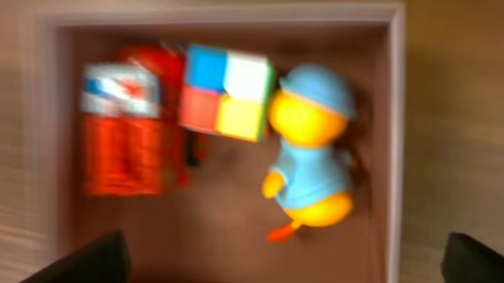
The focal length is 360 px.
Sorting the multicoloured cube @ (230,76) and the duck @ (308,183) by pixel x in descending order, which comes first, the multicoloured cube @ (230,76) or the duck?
the duck
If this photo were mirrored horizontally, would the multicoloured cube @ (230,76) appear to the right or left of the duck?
right
